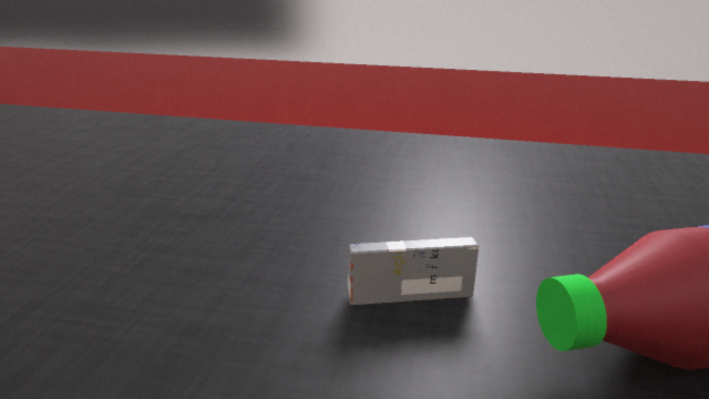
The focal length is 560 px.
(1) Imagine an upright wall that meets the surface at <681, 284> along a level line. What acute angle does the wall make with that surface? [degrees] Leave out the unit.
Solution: 44
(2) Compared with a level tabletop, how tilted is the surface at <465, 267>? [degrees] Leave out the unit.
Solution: 90
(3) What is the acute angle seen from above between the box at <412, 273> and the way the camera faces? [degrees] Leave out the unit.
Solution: 82
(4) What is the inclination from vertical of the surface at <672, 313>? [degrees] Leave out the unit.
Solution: 21
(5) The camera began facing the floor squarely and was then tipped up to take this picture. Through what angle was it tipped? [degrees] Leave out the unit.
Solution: 66
